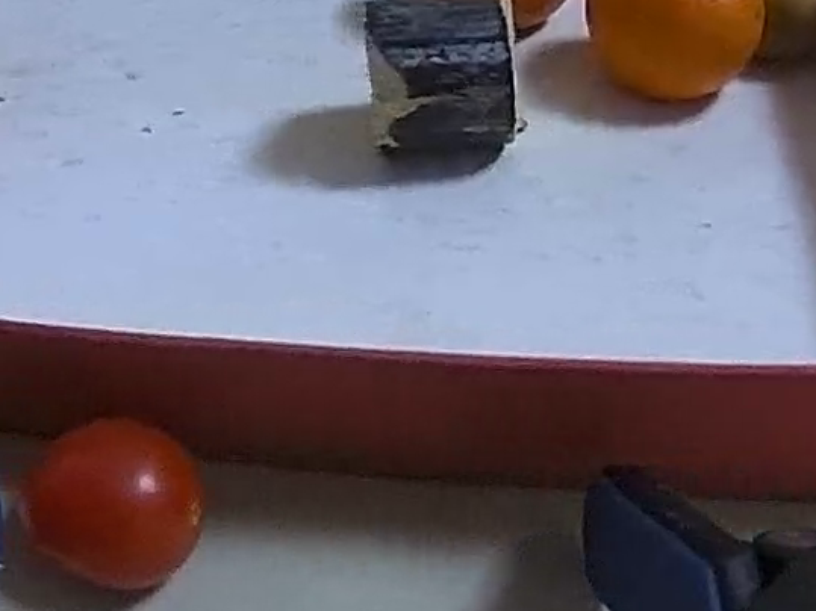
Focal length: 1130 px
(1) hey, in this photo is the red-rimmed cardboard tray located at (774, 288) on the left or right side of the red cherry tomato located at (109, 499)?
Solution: right
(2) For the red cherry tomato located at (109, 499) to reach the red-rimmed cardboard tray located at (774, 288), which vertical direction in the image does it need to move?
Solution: up
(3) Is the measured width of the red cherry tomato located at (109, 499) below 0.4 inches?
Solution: nope
